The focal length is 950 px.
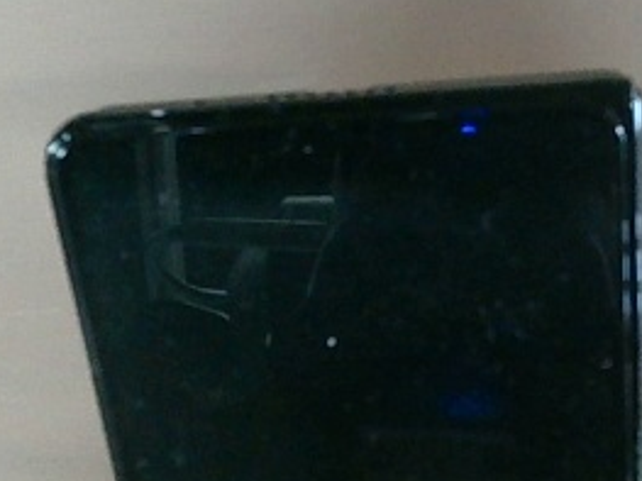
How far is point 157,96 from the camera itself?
18.6 cm

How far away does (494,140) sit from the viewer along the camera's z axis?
10.6 cm

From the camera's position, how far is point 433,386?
11.6 cm

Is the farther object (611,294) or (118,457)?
(118,457)

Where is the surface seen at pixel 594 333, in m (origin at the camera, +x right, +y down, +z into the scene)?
(0.033, 0.011, 0.109)

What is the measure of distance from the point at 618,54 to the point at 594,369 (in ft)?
0.253

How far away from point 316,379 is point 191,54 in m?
0.085

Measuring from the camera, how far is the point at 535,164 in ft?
0.346

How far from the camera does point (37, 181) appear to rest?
0.196 metres

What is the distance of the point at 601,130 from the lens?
103mm

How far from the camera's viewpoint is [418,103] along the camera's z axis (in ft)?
0.352

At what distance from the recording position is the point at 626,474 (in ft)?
0.371

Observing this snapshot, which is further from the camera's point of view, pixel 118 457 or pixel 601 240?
pixel 118 457

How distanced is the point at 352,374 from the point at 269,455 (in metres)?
0.016

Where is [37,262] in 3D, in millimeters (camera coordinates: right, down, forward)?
(-56, 5, 202)

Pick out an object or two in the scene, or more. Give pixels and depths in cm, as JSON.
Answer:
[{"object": "black phone", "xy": [367, 443], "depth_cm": 12.0}]
